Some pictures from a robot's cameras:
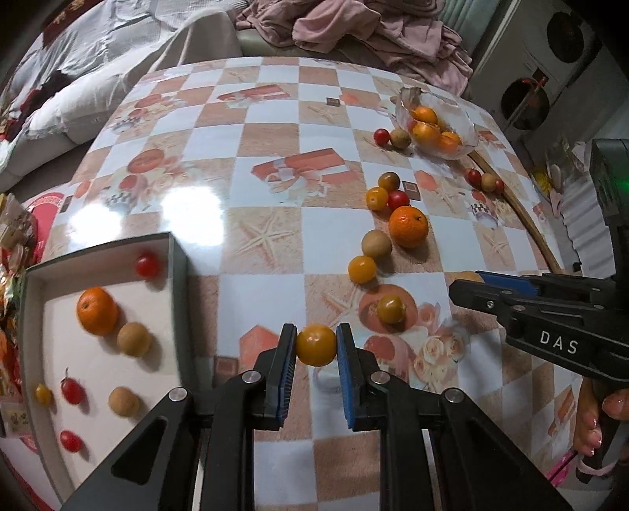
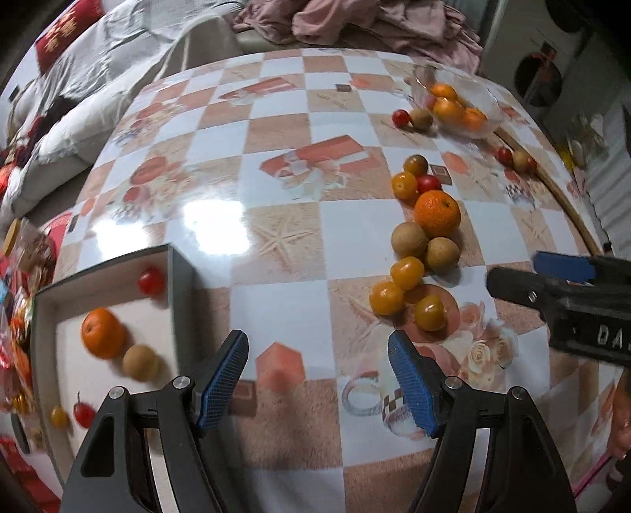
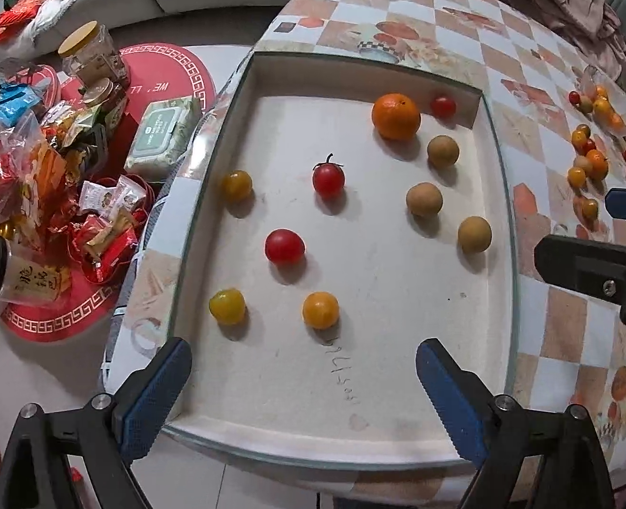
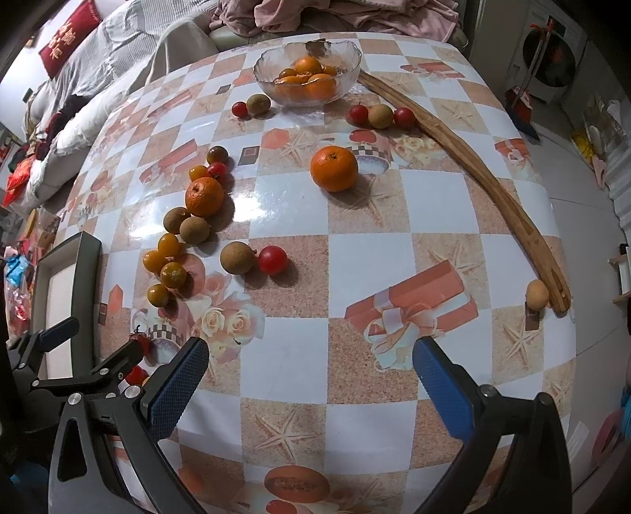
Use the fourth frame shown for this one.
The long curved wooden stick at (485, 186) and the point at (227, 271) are 9.4 in apart.
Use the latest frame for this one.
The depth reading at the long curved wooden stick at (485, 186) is 6.7 in.
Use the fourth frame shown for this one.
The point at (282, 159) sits 8.4 in from the camera.
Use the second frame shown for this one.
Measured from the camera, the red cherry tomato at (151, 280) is 5.6 in away.
